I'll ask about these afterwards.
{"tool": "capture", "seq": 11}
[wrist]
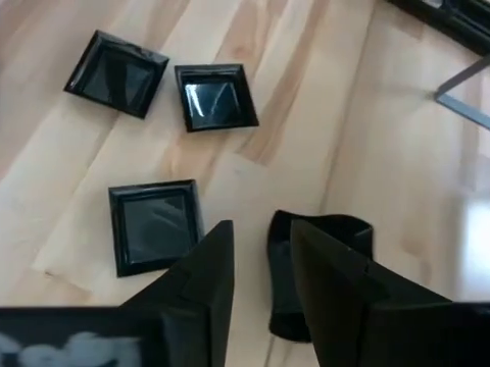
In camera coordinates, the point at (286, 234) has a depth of 25.7 centimetres.
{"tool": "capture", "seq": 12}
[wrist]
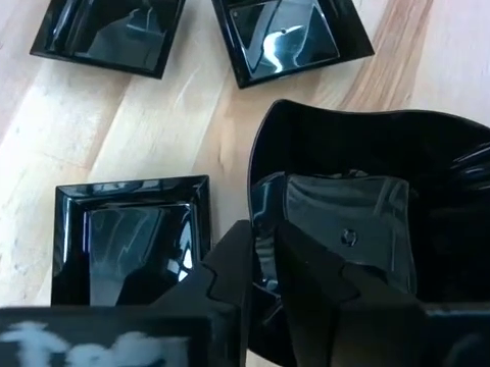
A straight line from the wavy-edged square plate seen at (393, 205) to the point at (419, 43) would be 8.7 centimetres long.
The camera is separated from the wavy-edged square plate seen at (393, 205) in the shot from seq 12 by 13.8 centimetres.
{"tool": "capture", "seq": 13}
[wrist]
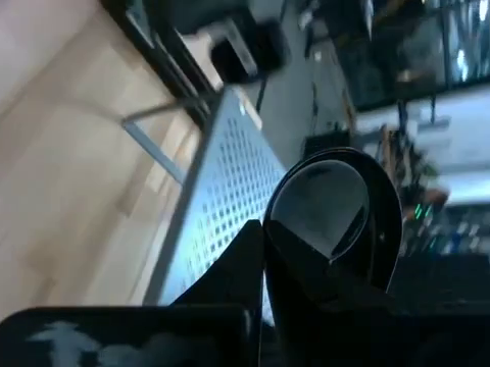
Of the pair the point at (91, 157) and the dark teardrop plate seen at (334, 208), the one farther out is the point at (91, 157).
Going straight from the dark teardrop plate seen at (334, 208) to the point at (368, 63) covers 381.8 centimetres.
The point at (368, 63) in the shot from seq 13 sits 350.8 centimetres from the camera.
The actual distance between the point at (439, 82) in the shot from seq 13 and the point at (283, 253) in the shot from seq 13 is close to 383.9 centimetres.
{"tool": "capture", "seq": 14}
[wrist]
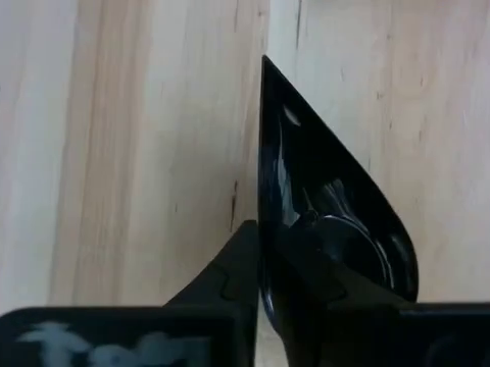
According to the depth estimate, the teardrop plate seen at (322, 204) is 11.2 centimetres from the camera.
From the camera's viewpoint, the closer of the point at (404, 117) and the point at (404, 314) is the point at (404, 314).
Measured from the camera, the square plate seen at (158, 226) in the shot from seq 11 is 23.9 centimetres away.
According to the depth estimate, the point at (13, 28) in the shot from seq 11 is 25.7 centimetres from the camera.
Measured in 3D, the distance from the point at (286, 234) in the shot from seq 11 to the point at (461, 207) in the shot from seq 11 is 21.0 centimetres.
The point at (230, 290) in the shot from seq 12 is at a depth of 6.3 centimetres.
